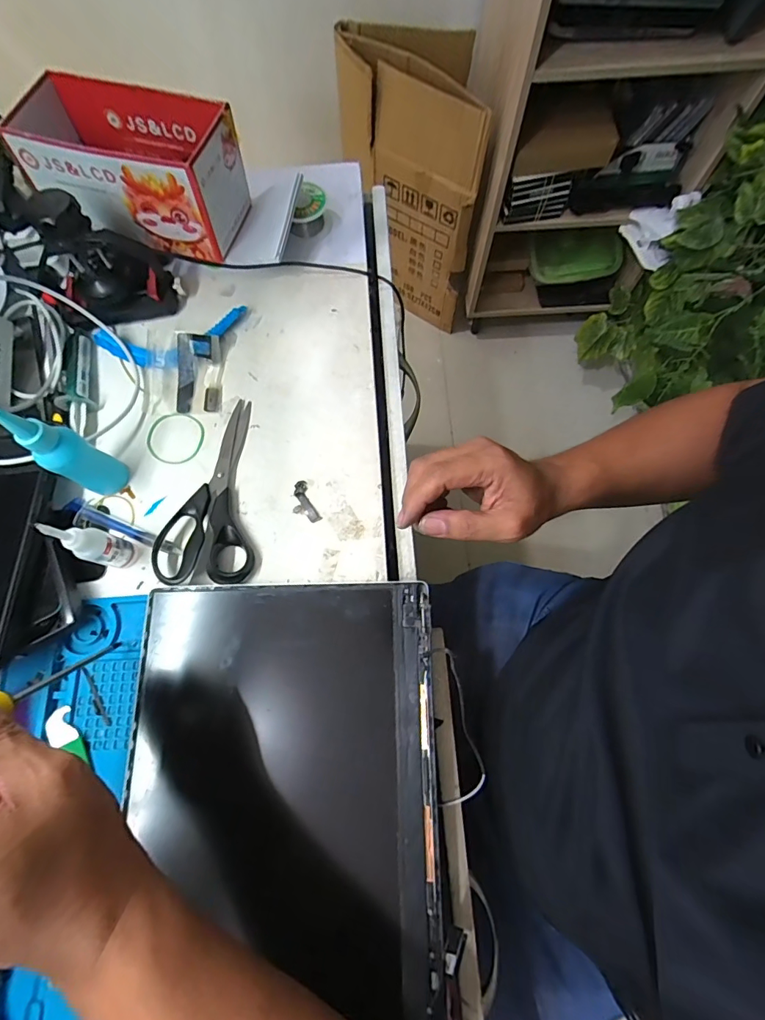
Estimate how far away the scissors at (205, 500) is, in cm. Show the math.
Edge pixels: (240, 399), (246, 580)
Real size across the view ≈ 16.1 cm
Size in pixels = sqrt((246 - 240)^2 + (580 - 399)^2) = 181 px
Focal length ≈ 450 px
Distance = focal length * real size / size in pixels = 450 * 16.1 / 181 = 40.0 cm
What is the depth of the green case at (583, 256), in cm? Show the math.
Edge pixels: (530, 260), (625, 251)
Real size across the view ≈ 22.6 cm
Size in pixels = sqrt((625 - 530)^2 + (260 - 251)^2) = 95 px
Distance = focal length * real size / size in pixels = 450 * 22.6 / 95 = 107.1 cm
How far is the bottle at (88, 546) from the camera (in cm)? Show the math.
Edge pixels: (35, 528), (141, 554)
Real size across the view ≈ 8.3 cm
Size in pixels = sqrt((141 - 35)^2 + (554 - 528)^2) = 109 px
Distance = focal length * real size / size in pixels = 450 * 8.3 / 109 = 34.3 cm
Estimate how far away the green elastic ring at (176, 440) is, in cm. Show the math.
Edge pixels: (145, 440), (204, 440)
Real size across the view ≈ 5.6 cm
Size in pixels = 204 - 145 = 59 px
Distance = focal length * real size / size in pixels = 450 * 5.6 / 59 = 42.7 cm
